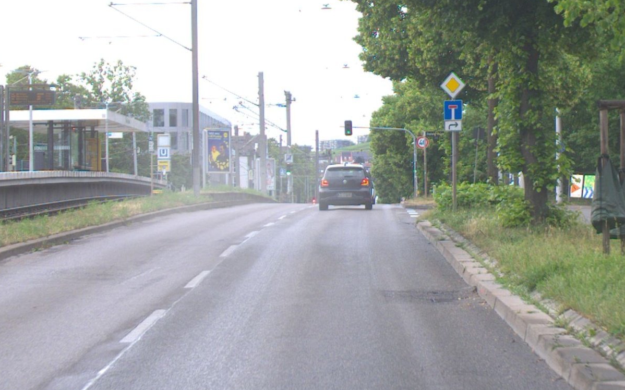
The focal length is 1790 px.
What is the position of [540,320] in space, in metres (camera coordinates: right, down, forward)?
(1.93, 1.05, 15.13)

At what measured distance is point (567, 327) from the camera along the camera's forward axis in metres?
14.4

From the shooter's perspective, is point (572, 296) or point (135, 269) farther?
point (135, 269)

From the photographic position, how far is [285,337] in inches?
582

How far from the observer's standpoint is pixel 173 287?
2042cm

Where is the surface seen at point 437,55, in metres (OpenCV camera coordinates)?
(4.17, -4.63, 59.50)

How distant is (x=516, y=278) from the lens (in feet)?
65.5

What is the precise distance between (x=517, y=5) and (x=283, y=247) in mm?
5388

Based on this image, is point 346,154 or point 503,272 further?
point 346,154

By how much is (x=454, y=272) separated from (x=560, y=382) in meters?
10.8

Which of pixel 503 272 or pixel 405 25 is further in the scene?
pixel 405 25

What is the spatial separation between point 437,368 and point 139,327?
3.67 m

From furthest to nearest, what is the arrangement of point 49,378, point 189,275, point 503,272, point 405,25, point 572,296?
point 405,25
point 189,275
point 503,272
point 572,296
point 49,378

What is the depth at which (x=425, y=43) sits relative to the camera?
60.1m

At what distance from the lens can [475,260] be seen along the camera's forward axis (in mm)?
23605

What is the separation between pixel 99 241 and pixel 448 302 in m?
12.6

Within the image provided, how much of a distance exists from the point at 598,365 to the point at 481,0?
1743 cm

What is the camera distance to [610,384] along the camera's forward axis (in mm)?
10975

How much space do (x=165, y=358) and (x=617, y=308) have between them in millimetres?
3674

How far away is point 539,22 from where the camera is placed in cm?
2841

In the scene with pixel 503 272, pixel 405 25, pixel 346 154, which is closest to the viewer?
pixel 503 272

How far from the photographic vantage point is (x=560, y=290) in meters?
16.5

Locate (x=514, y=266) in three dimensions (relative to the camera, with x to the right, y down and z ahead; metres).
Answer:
(2.39, 0.83, 21.12)
